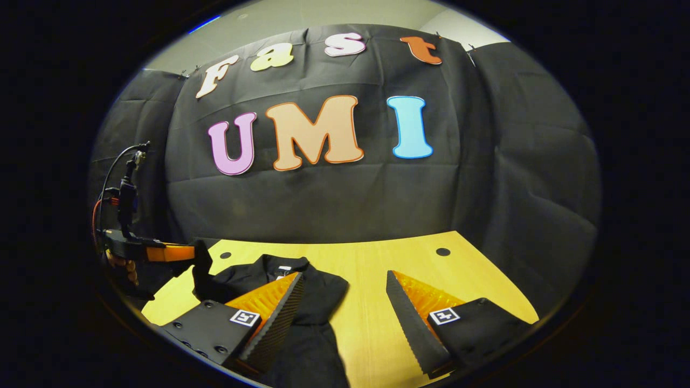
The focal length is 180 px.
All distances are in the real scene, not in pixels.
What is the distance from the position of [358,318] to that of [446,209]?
0.634 m

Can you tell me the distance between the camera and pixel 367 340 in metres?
0.264

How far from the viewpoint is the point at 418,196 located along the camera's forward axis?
693 mm

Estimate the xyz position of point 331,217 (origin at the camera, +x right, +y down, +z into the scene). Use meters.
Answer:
(-0.042, 0.032, 0.762)

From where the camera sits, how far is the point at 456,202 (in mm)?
683

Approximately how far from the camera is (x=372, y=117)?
1.967ft

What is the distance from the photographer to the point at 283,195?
73.6 centimetres

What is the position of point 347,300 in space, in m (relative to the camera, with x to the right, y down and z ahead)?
(0.016, 0.263, 0.408)

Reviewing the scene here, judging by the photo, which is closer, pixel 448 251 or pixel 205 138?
pixel 448 251

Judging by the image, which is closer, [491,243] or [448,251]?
[448,251]

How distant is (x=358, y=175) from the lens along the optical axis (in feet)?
2.269

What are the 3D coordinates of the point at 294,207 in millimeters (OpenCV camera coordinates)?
(-205, -21, 753)

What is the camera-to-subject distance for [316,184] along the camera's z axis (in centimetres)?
71.4

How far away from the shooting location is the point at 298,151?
664 millimetres

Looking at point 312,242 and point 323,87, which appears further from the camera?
point 312,242

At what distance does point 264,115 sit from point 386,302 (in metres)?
0.875

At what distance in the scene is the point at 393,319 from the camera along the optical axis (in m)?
0.321

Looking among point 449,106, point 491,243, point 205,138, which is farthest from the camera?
point 491,243

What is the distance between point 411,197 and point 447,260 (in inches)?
12.81

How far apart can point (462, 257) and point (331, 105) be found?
808 mm

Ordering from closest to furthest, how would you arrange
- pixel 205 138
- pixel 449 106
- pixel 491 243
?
pixel 449 106 < pixel 205 138 < pixel 491 243

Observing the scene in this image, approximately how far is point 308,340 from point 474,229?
92.0 cm

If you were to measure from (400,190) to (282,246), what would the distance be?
1.865 ft
